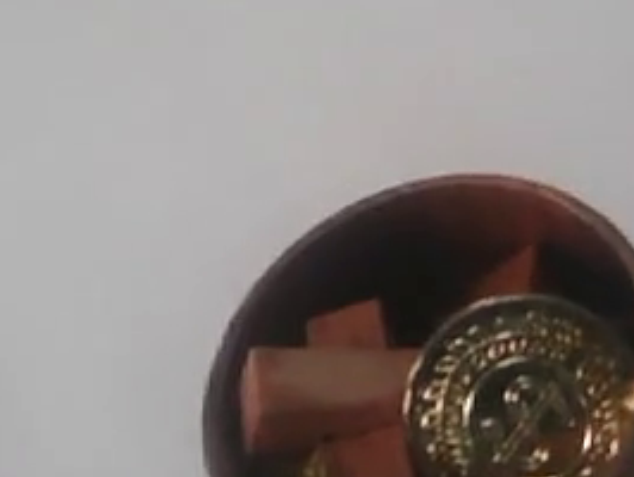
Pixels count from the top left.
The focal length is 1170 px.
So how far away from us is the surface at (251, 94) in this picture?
327 millimeters
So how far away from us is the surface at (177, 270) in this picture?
291 millimeters
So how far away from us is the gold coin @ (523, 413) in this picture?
156 millimeters
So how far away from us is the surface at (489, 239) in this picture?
184 millimeters
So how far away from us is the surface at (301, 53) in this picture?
332 millimeters
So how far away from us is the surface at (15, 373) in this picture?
289 millimeters
